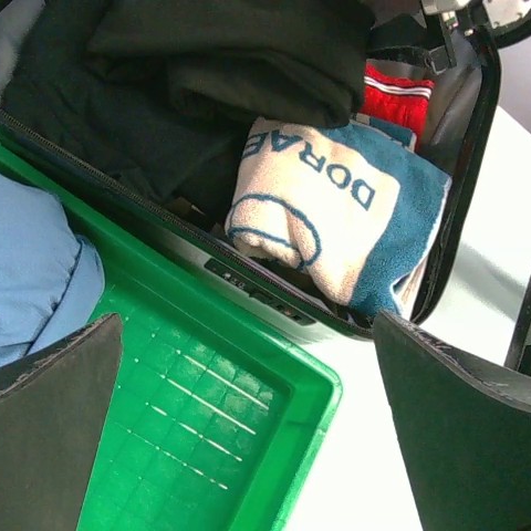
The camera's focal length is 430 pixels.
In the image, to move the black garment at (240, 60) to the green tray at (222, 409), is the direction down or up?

down

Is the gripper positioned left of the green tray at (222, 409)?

no

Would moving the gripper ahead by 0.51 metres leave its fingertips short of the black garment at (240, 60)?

no

